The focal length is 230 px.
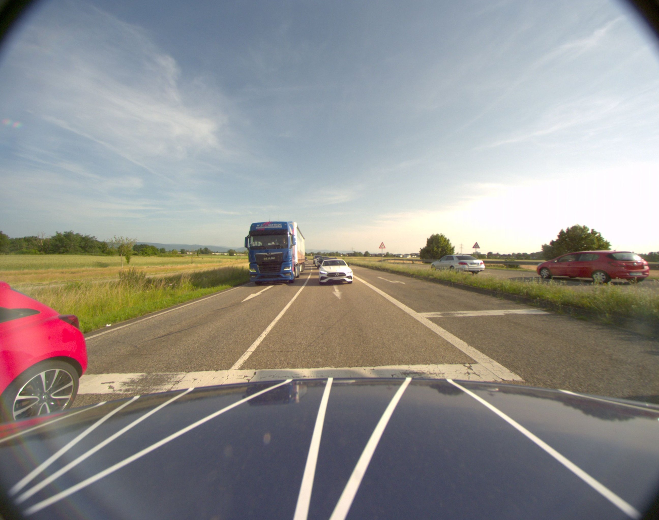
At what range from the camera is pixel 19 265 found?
105 ft

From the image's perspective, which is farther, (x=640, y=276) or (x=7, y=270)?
(x=7, y=270)

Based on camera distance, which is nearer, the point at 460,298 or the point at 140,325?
the point at 140,325

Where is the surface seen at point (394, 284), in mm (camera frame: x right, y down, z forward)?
(3560, 1225, 12962)

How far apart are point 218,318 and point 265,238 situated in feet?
27.1

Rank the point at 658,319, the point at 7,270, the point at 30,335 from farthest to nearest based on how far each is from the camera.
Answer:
the point at 7,270
the point at 658,319
the point at 30,335

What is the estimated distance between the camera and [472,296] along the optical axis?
8.71 meters

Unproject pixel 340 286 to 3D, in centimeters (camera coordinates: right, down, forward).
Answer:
(52, 131, 1259)

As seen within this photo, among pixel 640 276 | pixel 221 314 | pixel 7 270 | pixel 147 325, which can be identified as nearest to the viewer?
pixel 147 325

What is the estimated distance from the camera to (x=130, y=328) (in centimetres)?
593

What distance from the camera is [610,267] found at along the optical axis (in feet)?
32.4

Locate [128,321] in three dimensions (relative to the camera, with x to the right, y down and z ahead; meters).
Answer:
(-5.62, 1.62, 6.42)

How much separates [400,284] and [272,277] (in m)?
7.17

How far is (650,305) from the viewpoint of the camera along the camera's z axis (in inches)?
193

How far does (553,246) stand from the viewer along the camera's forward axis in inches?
1007

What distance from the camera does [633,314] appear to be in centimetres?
458

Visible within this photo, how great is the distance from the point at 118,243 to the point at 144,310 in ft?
93.4

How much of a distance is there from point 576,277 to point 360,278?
36.5 ft

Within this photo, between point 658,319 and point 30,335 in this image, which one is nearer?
point 30,335

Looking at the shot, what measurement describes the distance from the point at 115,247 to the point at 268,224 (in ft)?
87.2

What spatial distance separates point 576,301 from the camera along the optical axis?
6.51 metres

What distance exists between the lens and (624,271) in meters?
9.41

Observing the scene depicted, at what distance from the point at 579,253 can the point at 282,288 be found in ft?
99.4
